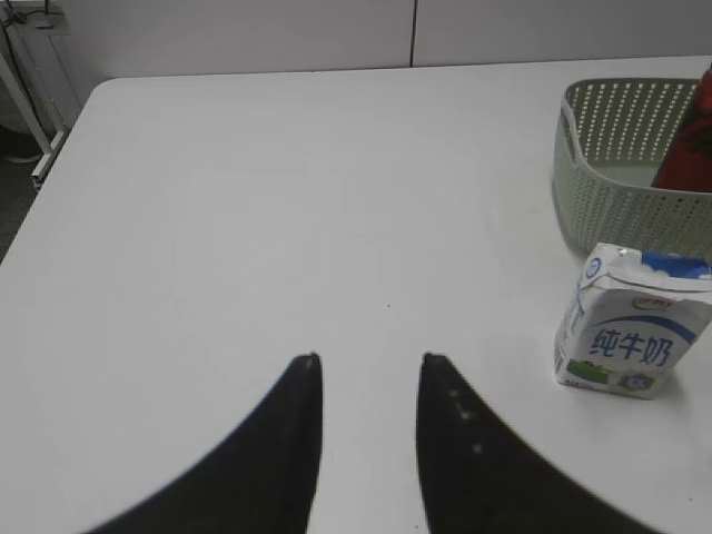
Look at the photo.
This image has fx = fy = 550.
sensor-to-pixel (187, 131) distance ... 58.2 cm.
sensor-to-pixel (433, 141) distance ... 56.9 cm.
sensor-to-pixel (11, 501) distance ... 32.4 cm.
